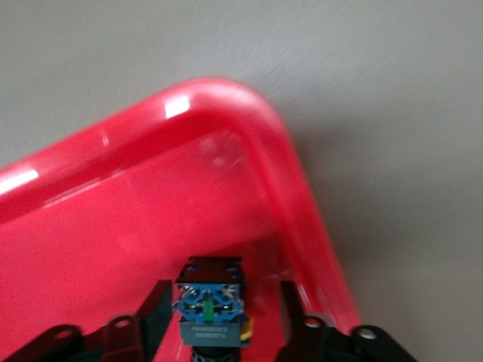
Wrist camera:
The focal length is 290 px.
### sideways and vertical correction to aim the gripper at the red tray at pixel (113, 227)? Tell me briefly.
Move the gripper 6.9 cm left and 3.5 cm up.

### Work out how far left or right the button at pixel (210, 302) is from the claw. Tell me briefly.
0.7 cm left, roughly.

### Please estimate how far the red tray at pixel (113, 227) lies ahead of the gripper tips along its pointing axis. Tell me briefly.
That'd be 1.5 cm.

